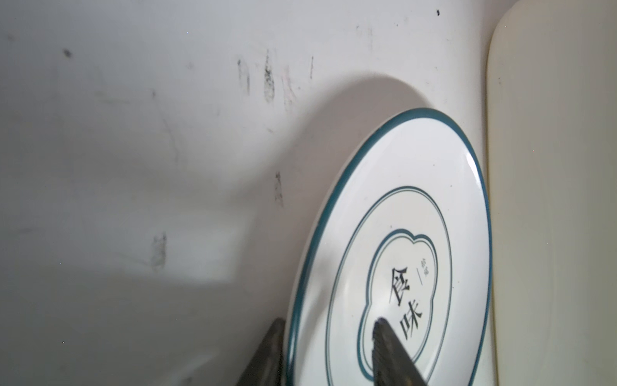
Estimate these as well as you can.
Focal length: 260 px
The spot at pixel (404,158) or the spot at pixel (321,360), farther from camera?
The spot at pixel (404,158)
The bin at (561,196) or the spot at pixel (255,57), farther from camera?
The bin at (561,196)
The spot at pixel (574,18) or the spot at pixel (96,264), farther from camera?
The spot at pixel (574,18)
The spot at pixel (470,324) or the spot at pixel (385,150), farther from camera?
The spot at pixel (470,324)
